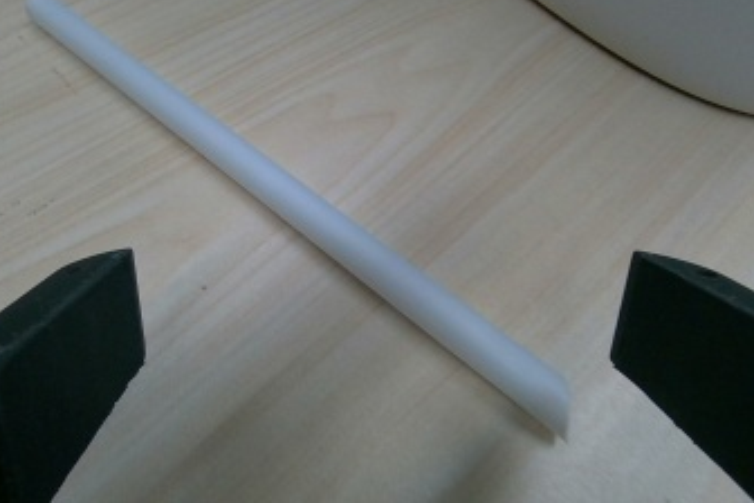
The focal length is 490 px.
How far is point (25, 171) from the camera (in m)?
0.15
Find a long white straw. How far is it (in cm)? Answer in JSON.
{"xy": [454, 324], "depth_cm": 12.3}
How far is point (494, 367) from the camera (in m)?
0.12
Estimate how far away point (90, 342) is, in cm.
7.0
